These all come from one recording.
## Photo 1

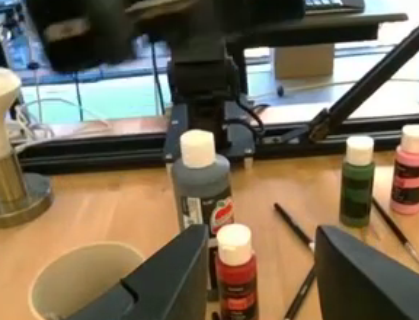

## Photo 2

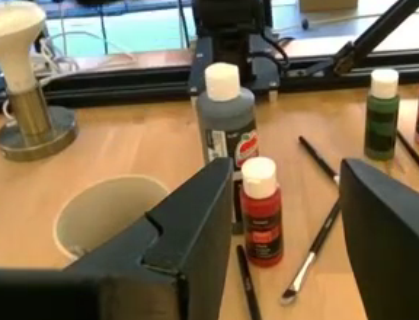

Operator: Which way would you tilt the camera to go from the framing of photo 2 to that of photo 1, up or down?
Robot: up
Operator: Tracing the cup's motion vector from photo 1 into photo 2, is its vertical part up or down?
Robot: up
